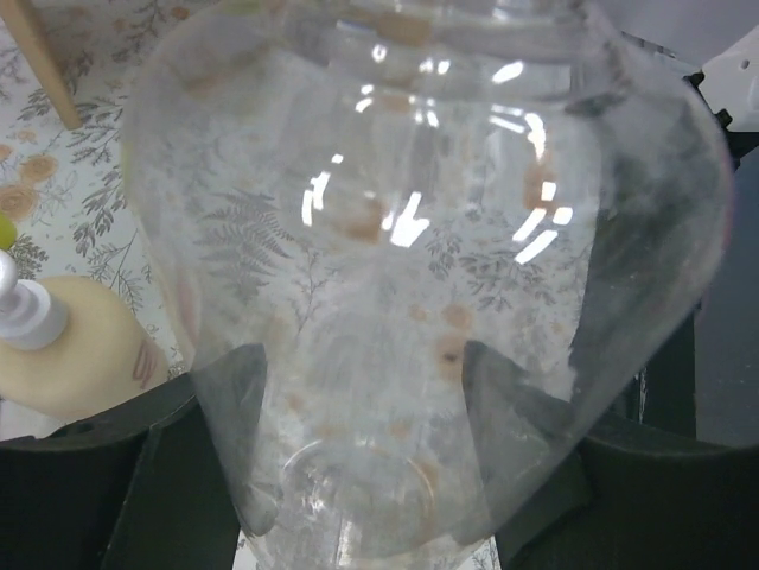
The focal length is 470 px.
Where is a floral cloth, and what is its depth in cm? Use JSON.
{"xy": [62, 196], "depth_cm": 41.1}
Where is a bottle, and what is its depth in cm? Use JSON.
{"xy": [77, 355], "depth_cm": 24.3}
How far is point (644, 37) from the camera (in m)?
0.65
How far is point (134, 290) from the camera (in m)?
0.39
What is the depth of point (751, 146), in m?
0.40
